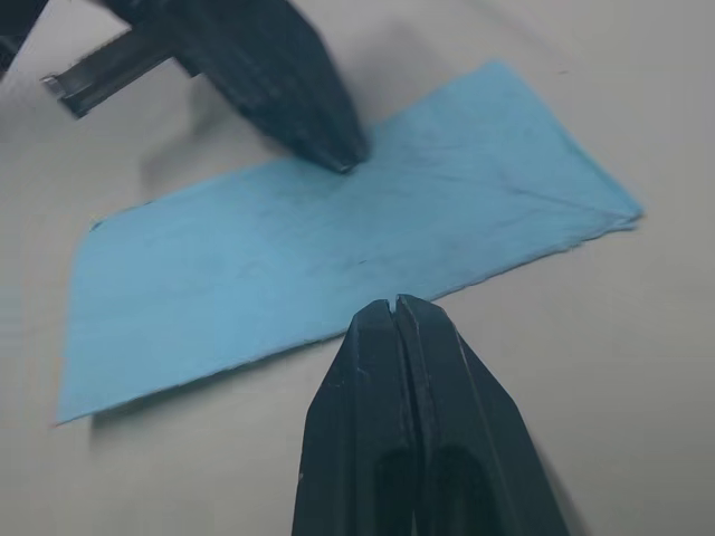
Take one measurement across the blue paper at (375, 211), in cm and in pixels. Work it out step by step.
Actual span ≈ 14.8 cm
Edges: (69, 322), (572, 141)
Span in the image = √((572 - 69)² + (322 - 141)²) = 535 px
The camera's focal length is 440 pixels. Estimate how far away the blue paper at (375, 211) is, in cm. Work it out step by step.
Depth = focal length · actual span / span in the image = 440 · 14.8 / 535 = 12.2 cm
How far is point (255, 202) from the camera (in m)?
0.14
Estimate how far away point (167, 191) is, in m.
0.16
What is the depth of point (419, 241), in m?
0.11
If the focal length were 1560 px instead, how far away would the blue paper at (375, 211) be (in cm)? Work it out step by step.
Depth = focal length · actual span / span in the image = 1560 · 14.8 / 535 = 43.2 cm
